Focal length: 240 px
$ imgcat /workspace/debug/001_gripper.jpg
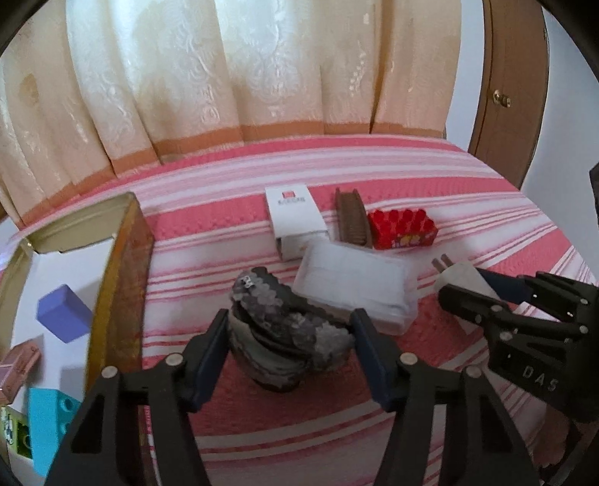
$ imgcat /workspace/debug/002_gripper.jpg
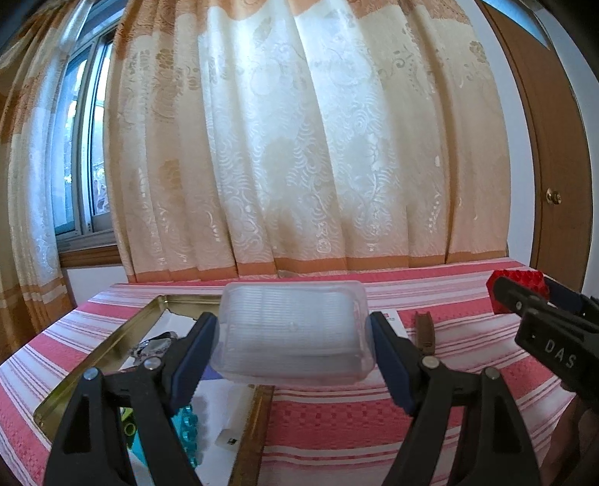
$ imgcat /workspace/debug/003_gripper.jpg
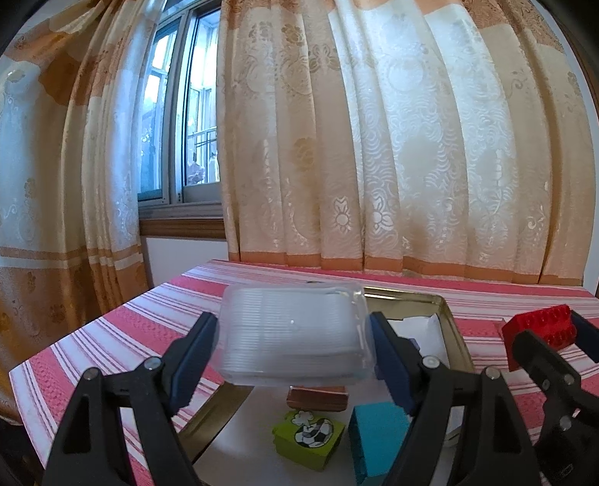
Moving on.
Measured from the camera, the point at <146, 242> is 77 centimetres away.
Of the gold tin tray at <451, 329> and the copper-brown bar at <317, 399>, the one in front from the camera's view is the copper-brown bar.
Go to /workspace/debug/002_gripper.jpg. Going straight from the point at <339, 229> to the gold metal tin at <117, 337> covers 44 centimetres.
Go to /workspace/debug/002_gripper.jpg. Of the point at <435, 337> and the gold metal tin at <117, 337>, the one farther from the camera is the point at <435, 337>.
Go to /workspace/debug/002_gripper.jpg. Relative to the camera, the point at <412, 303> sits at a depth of 36 centimetres.
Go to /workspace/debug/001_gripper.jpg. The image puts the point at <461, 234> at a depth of 22 centimetres.
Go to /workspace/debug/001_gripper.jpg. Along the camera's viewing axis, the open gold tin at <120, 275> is 12 centimetres out.
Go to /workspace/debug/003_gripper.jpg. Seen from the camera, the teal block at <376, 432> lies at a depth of 11 centimetres.
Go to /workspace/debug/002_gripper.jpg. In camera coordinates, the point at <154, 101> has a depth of 40 centimetres.
